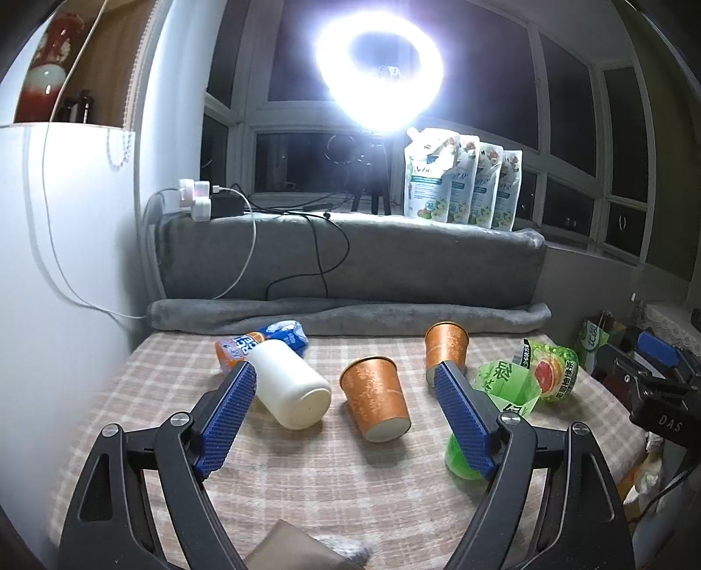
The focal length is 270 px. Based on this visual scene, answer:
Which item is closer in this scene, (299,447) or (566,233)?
(299,447)

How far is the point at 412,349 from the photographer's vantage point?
448 mm

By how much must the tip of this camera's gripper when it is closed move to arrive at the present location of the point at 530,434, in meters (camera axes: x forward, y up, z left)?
(-0.069, -0.010, -0.058)

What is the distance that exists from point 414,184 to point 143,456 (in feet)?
2.082

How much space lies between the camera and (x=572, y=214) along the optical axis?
49.76 inches

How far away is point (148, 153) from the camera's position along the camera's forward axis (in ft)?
1.305

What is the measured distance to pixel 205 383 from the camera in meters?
0.325

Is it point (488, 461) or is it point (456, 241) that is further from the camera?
point (456, 241)

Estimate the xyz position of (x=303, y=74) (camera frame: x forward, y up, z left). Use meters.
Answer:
(0.920, 0.983, 0.189)

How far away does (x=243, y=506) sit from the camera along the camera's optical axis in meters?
0.175

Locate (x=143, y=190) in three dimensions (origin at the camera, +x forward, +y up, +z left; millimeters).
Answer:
(410, 209, 414)

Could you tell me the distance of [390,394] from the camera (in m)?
0.267

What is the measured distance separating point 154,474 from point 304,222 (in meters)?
0.429

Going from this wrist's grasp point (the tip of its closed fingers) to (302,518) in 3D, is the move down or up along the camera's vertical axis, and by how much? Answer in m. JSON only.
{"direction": "down", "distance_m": 0.166}

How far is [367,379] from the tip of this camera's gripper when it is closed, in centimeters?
16.8

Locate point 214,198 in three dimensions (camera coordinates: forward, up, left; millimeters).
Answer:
(426, 167, 235)

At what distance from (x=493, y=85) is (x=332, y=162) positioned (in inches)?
40.08

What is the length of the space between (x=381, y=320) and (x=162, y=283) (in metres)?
0.439

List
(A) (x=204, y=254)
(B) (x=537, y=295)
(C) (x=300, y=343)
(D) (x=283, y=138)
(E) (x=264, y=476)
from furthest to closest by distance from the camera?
(D) (x=283, y=138), (B) (x=537, y=295), (A) (x=204, y=254), (C) (x=300, y=343), (E) (x=264, y=476)

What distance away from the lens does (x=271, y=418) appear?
289mm

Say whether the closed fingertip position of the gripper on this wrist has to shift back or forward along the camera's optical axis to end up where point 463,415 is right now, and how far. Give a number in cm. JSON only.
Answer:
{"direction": "back", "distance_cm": 4.8}

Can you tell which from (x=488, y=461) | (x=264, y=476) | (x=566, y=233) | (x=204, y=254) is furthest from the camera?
(x=566, y=233)

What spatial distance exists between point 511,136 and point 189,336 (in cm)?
165.3

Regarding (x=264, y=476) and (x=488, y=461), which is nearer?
(x=488, y=461)

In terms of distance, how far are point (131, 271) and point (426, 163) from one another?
0.672 m

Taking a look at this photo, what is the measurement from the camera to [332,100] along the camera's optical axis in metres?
0.983

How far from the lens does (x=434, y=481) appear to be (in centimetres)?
21.4
